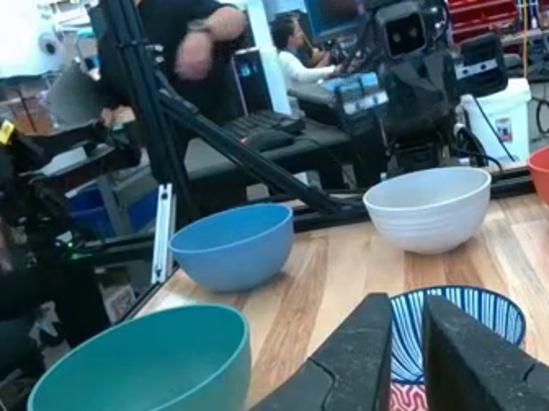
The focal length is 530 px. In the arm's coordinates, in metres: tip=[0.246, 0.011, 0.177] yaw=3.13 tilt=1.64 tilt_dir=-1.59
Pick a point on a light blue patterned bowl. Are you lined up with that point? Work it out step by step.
Light blue patterned bowl: at (484, 304)
Spot straight below the gripper: below the image
Offset right in the image ≈ 0.058 m
Offset up in the image ≈ 0.260 m
Image right, in the arm's axes = (cos(yaw), sin(yaw)) = (cos(3.13), sin(3.13)) = (-1.000, 0.012)
Image up, in the arm's axes = (-sin(yaw), cos(yaw)) = (-0.012, -1.000)
Move = offset right · image right + offset up · image up = 0.058 · (-1.000, 0.012) + 0.260 · (-0.012, -1.000) = (-0.061, -0.259) m
New position = tip + move = (0.246, 0.011) + (-0.061, -0.259) = (0.185, -0.248) m
Distance to move = √((-0.061)² + (-0.259)²) = 0.266 m
Lined up (within 0.02 m)? 0.266 ≥ 0.02, so no
